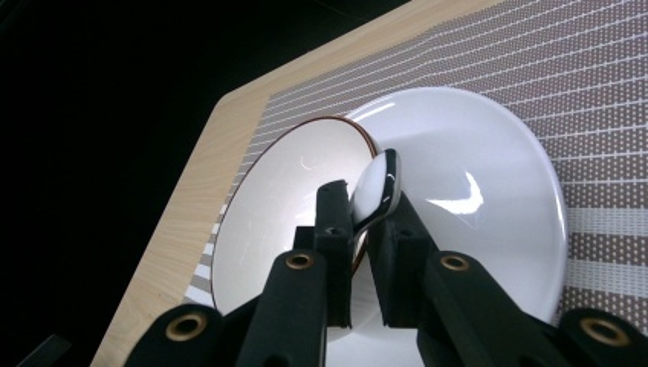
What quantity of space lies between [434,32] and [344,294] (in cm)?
24.2

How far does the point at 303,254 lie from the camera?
0.072 m

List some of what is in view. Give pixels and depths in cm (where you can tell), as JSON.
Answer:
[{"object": "white spoon", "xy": [375, 187]}, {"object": "bowl", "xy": [283, 199], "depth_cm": 20.4}]

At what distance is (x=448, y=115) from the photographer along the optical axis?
7.84 inches

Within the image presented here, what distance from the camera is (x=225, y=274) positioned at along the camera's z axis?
0.605 feet

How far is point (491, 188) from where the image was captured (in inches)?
6.57

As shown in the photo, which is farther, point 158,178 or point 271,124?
point 158,178

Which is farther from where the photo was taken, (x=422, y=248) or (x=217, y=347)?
(x=422, y=248)

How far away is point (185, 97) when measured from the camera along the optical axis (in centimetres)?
103.6

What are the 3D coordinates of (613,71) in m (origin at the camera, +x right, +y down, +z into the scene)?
(0.138, -0.053, 0.157)

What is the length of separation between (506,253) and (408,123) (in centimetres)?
10.5

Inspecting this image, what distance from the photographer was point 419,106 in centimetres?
21.4

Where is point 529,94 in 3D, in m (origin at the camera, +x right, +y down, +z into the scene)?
(0.113, -0.049, 0.181)

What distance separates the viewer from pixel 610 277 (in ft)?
0.407

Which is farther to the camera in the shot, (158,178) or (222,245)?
(158,178)

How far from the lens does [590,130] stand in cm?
15.2

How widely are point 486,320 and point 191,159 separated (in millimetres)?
532

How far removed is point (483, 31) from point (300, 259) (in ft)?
0.737
